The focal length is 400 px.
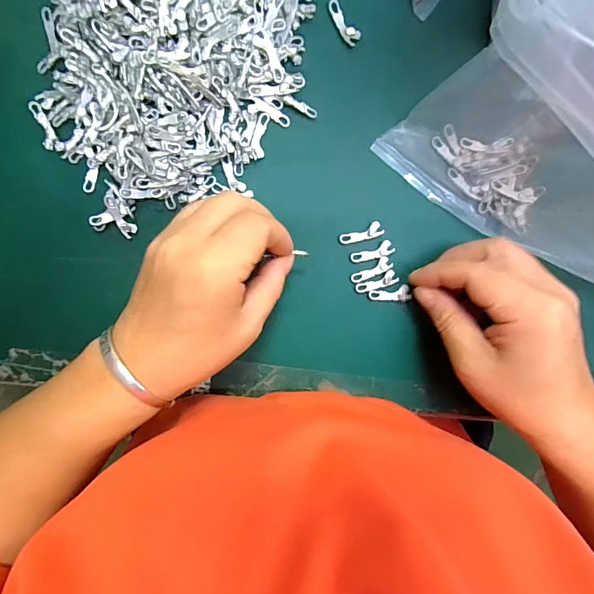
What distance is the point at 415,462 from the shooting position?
0.201m

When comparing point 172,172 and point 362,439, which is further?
point 172,172

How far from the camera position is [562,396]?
0.694 ft

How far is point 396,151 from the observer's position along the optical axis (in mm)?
271

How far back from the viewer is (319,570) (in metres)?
0.149

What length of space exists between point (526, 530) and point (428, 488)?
0.042m

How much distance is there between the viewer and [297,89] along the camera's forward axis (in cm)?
25.4

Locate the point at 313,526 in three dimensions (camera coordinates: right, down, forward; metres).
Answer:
(0.006, 0.096, 0.164)

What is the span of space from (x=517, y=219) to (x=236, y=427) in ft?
0.726

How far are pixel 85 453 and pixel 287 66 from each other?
0.832ft

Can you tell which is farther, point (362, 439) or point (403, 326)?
point (403, 326)

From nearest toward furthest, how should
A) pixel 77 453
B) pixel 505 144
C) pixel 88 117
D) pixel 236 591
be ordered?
pixel 236 591 → pixel 77 453 → pixel 88 117 → pixel 505 144

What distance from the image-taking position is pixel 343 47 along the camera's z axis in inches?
10.25

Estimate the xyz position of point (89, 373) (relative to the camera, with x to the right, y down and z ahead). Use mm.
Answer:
(-107, 39, 198)

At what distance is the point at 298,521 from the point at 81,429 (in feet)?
0.385

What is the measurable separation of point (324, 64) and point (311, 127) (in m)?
0.039

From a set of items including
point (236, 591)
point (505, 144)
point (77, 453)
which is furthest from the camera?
point (505, 144)

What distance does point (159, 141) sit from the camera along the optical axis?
0.810 feet

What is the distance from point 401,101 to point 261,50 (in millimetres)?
93

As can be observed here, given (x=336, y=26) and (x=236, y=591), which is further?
(x=336, y=26)

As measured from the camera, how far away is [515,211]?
27.4 cm

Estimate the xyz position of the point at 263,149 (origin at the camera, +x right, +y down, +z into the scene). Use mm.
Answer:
(-22, -94, 261)

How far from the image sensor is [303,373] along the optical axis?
28.0cm
